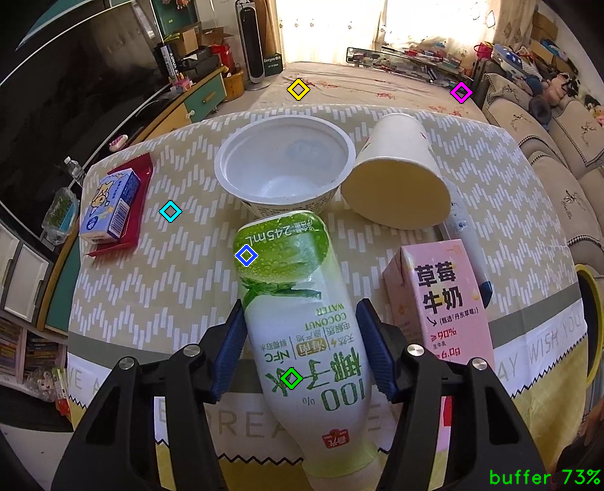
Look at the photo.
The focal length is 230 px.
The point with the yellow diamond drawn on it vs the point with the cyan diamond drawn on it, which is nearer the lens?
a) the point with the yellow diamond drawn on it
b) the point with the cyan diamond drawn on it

b

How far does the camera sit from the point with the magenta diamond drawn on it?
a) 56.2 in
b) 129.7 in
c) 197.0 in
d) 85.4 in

a

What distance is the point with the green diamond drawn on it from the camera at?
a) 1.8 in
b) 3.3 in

b

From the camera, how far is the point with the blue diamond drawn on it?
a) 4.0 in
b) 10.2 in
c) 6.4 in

a

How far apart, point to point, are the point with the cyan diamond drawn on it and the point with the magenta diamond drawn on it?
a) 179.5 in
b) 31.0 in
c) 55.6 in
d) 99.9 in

d

